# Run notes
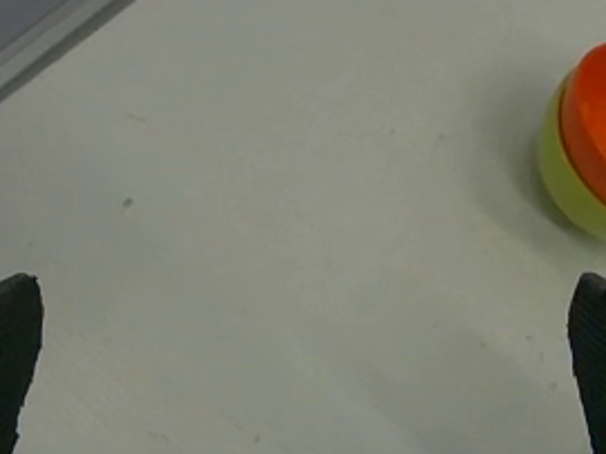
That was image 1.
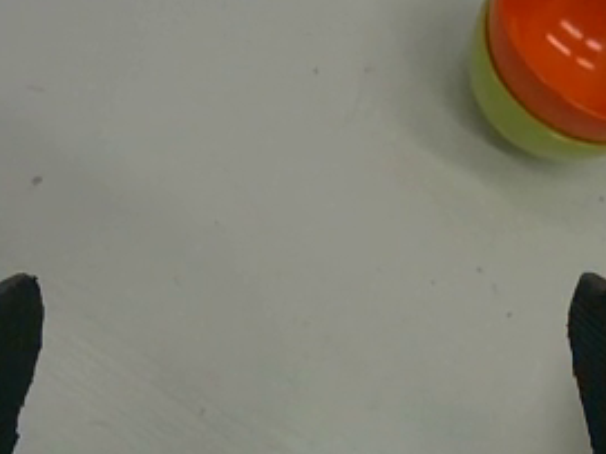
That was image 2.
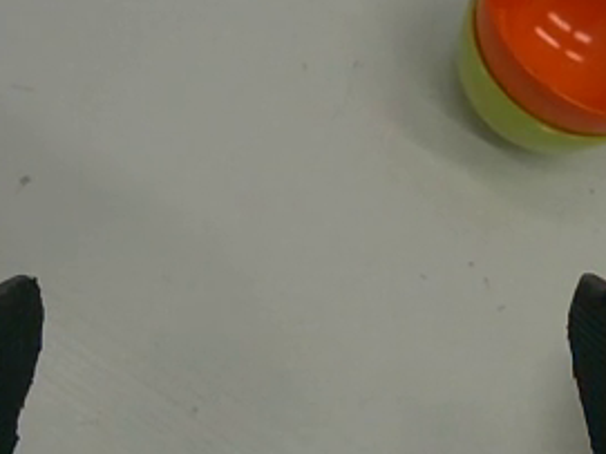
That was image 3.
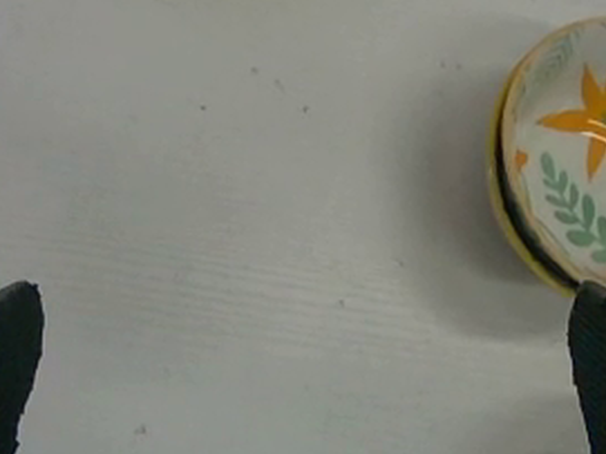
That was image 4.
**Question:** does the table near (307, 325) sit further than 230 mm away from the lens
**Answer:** Yes.

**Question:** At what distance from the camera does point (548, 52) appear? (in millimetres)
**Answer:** About 340 mm.

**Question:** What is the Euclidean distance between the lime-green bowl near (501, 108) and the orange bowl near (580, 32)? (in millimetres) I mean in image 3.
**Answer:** Estimated: 75 mm.

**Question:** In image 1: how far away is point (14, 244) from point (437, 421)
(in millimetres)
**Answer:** roughly 220 mm

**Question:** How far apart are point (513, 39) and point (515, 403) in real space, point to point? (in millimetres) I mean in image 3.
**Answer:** 188 mm

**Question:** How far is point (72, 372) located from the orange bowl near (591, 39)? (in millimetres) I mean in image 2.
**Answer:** Estimated: 311 mm.

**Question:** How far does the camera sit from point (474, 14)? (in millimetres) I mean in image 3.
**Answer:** About 423 mm from the camera.

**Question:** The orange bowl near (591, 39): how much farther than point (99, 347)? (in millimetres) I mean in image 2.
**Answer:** The orange bowl near (591, 39) sits 71 mm further back.

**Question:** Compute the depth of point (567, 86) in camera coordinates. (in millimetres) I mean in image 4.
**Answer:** 366 mm from the camera.

